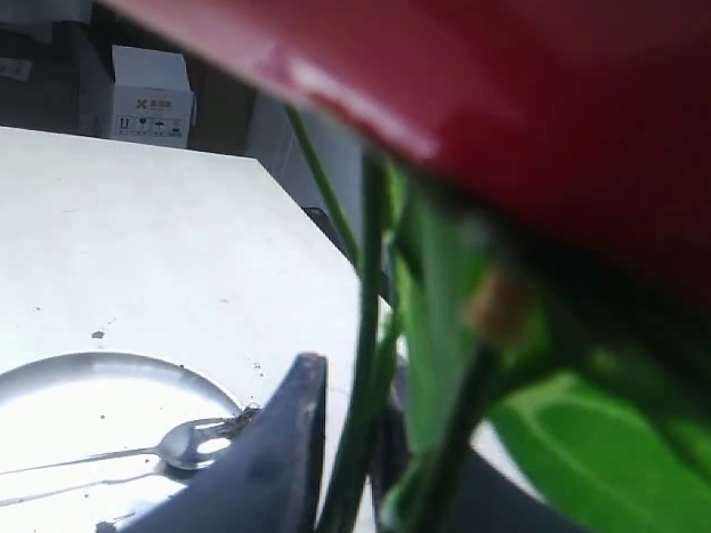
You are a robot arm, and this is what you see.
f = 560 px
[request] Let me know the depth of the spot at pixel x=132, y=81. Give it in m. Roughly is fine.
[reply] 1.7
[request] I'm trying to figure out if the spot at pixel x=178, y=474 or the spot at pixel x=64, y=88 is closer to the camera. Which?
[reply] spot at pixel x=178, y=474
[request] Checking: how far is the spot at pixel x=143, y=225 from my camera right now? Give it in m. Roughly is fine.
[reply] 0.7
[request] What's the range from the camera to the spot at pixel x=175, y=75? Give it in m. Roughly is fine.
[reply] 1.8
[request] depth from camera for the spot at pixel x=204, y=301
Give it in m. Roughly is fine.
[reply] 0.6
